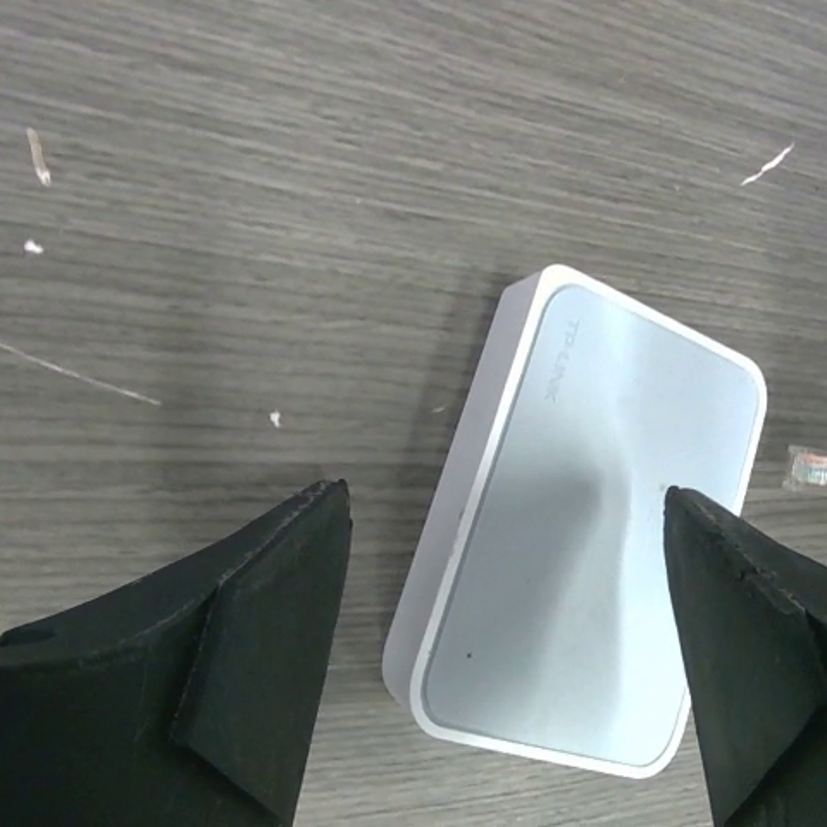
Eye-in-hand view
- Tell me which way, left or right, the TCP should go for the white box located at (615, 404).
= right
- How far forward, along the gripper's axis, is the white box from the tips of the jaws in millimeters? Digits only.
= 28
